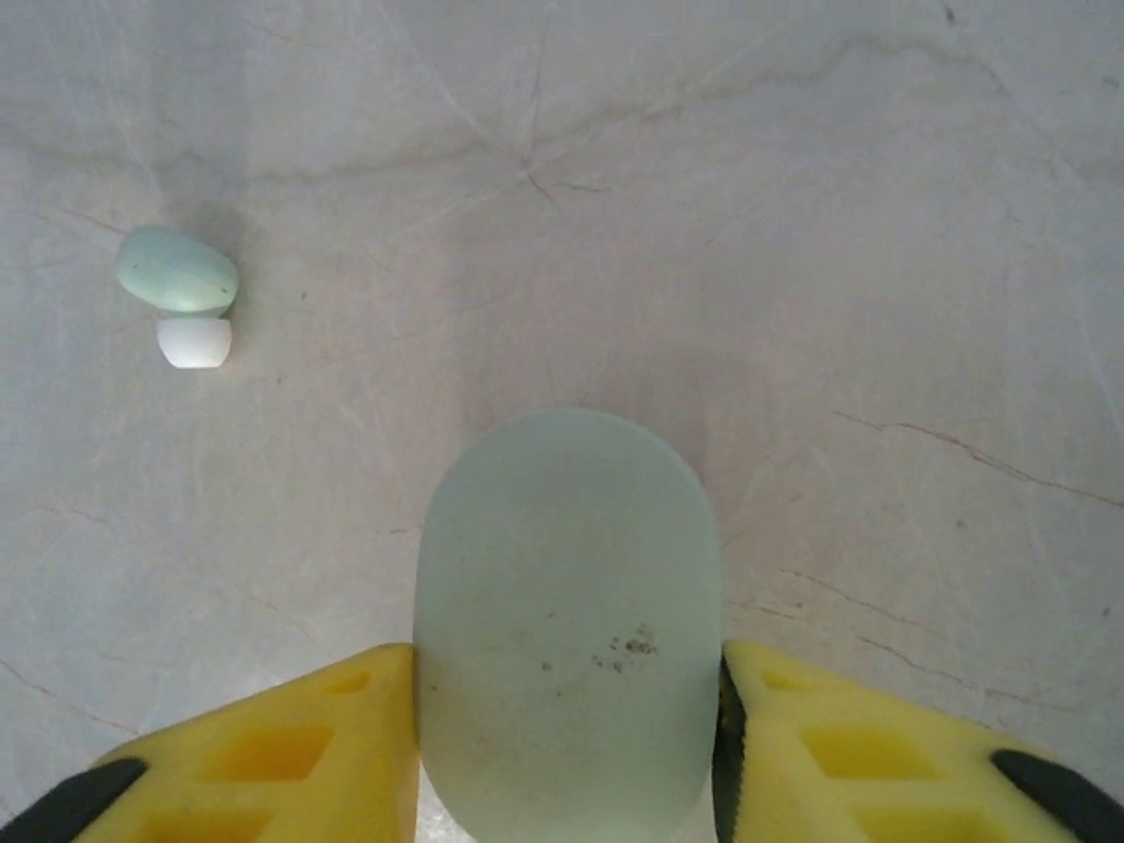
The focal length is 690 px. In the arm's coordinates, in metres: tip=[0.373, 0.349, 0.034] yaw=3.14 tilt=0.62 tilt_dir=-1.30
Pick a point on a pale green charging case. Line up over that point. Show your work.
Pale green charging case: pixel (564, 615)
Spot straight below the gripper: (564, 684)
Error right in the image: about 0.001 m
Error up in the image: about 0.010 m
Image right, in the arm's axes = (cos(yaw), sin(yaw)) = (cos(3.14), sin(3.14)) = (-1.000, 0.002)
Image up, in the arm's axes = (-sin(yaw), cos(yaw)) = (-0.002, -1.000)
Move = error right * image right + error up * image up = 0.001 * (-1.000, 0.002) + 0.010 * (-0.002, -1.000) = (-0.001, -0.010) m
New position = tip + move = (0.373, 0.349) + (-0.001, -0.010) = (0.372, 0.339) m
Distance to move = sqrt((-0.001)^2 + (-0.010)^2) = 0.010 m
Lined up already (within 0.02 m)? 0.010 < 0.02, so yes
